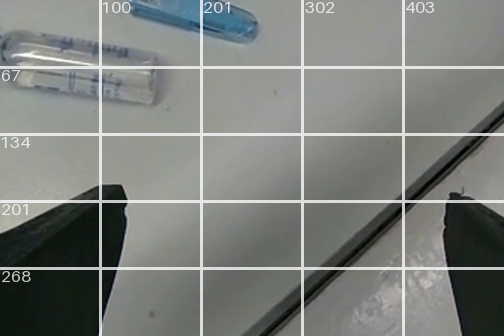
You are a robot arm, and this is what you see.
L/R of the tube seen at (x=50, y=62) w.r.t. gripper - left
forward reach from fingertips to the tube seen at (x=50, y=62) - 0.162 m
